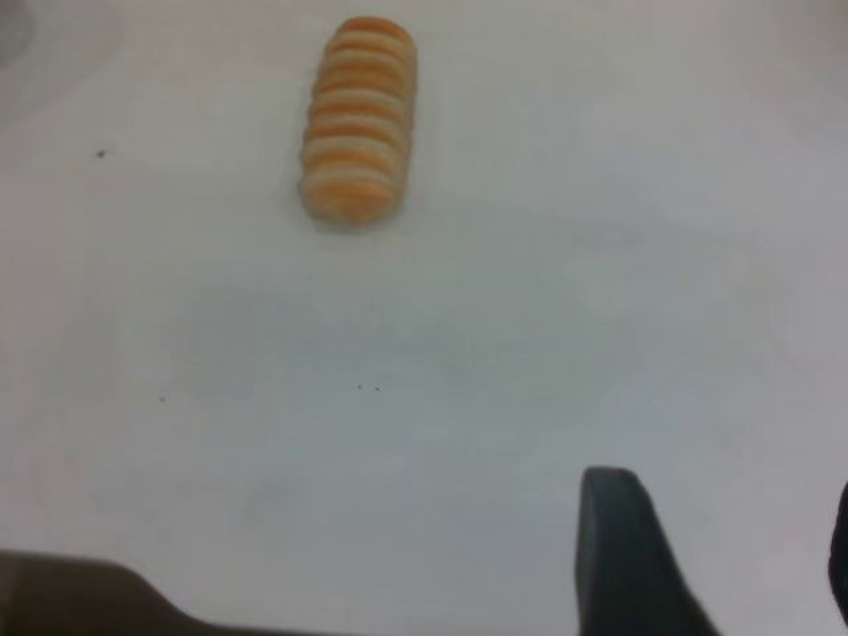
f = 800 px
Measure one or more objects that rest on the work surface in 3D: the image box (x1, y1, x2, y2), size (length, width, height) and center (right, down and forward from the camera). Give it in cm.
orange bread roll: [299, 17, 417, 225], [13.7, 6.2, 4.1], [-3.9, -12.2, 50.5] cm

